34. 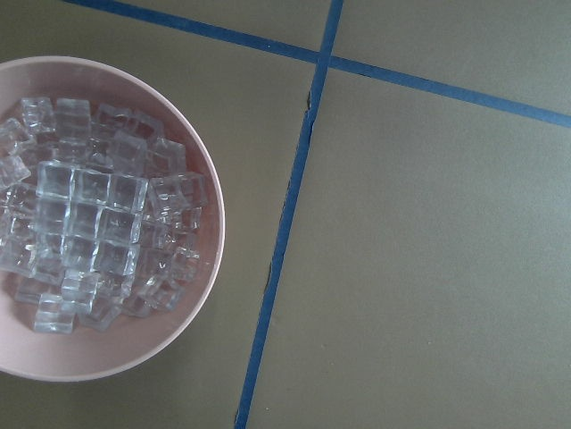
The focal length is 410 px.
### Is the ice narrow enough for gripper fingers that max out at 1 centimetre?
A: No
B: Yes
A

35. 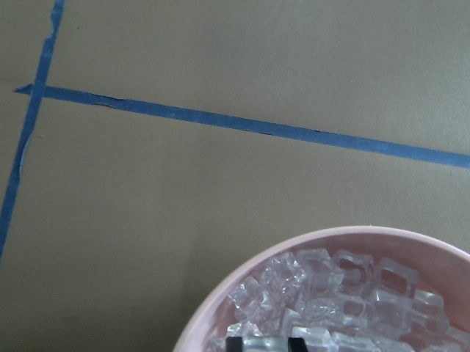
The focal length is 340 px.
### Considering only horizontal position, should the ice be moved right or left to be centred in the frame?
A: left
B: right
A

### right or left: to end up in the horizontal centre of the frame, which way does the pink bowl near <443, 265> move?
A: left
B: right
A

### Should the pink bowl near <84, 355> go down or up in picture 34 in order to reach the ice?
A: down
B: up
B

